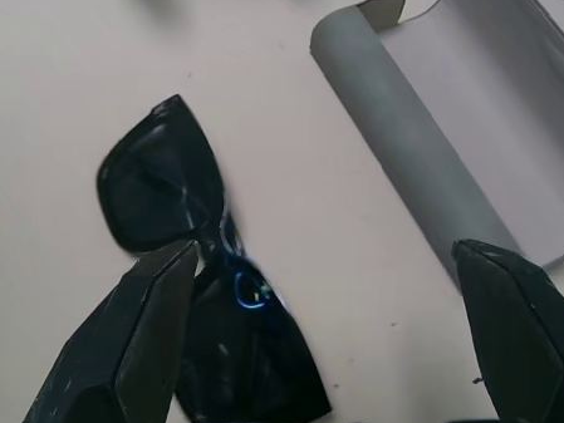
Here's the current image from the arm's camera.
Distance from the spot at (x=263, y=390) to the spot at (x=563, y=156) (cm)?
The real-world distance between the spot at (x=563, y=156) and the spot at (x=263, y=390) is approximately 18.0 centimeters.

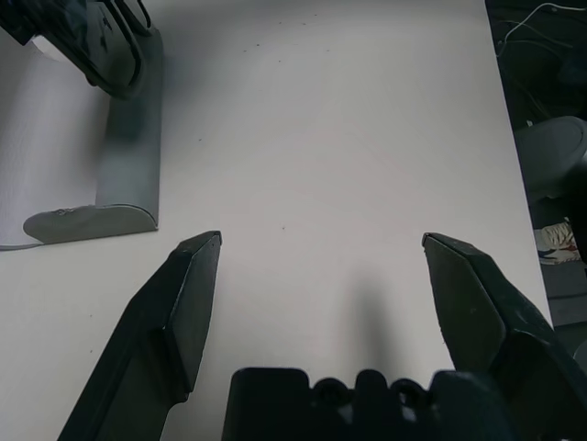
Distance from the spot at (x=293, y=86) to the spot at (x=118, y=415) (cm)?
The real-world distance between the spot at (x=118, y=415) and the spot at (x=293, y=86) is approximately 21.8 centimeters.

